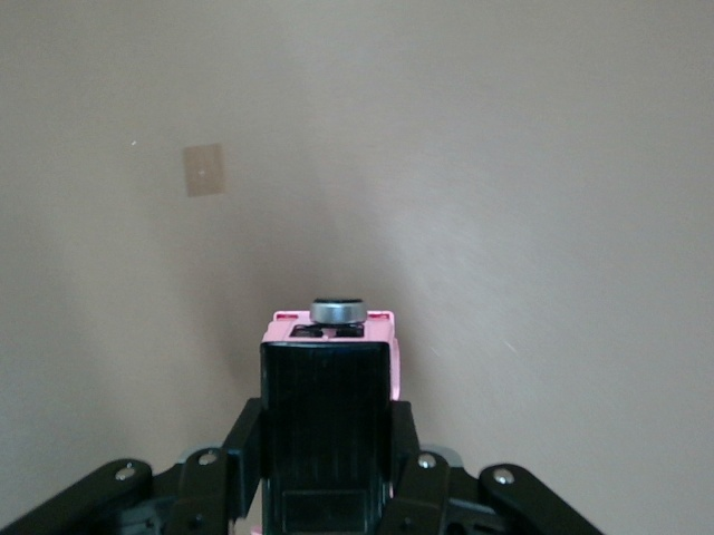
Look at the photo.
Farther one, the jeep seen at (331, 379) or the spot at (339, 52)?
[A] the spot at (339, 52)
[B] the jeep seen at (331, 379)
A

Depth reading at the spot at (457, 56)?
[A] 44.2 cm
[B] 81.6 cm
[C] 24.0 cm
C

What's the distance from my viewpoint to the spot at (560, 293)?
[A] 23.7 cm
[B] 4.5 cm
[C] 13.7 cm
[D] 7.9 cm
A

